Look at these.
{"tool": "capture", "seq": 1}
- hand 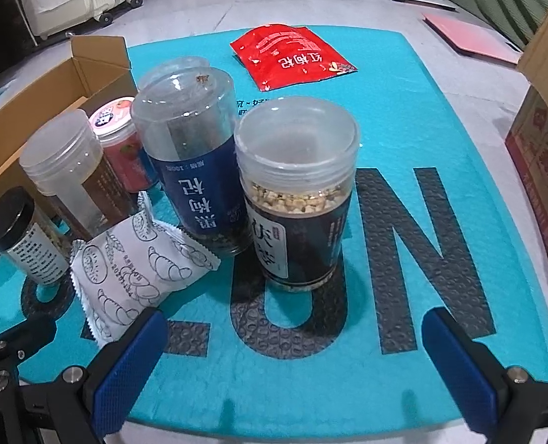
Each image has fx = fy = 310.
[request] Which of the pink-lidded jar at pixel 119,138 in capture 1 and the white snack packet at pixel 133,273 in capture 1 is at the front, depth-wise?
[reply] the white snack packet
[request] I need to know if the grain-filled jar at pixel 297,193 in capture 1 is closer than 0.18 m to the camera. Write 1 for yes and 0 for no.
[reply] 1
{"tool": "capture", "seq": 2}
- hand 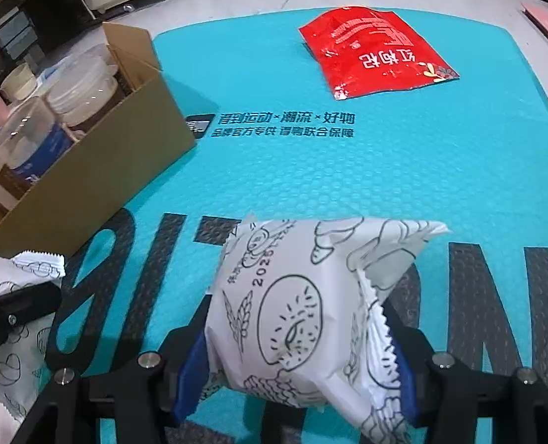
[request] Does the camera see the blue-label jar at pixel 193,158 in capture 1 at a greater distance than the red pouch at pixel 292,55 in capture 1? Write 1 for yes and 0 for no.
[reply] 0
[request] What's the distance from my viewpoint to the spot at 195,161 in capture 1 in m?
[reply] approximately 0.154 m
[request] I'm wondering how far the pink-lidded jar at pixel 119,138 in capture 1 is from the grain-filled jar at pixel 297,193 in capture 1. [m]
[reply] approximately 0.175 m
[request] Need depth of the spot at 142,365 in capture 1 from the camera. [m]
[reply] approximately 0.085 m
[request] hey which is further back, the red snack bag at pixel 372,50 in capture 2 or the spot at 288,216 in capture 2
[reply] the red snack bag at pixel 372,50 in capture 2
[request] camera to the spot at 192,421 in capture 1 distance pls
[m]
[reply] approximately 0.160 m
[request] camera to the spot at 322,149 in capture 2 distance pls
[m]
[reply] approximately 0.243 m
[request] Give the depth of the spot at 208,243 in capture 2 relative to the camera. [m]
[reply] approximately 0.222 m
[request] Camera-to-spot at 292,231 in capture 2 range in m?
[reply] approximately 0.093 m
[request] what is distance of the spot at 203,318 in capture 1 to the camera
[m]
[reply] approximately 0.201 m
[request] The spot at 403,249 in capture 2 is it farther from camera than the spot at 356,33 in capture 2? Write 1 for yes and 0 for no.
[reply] 0
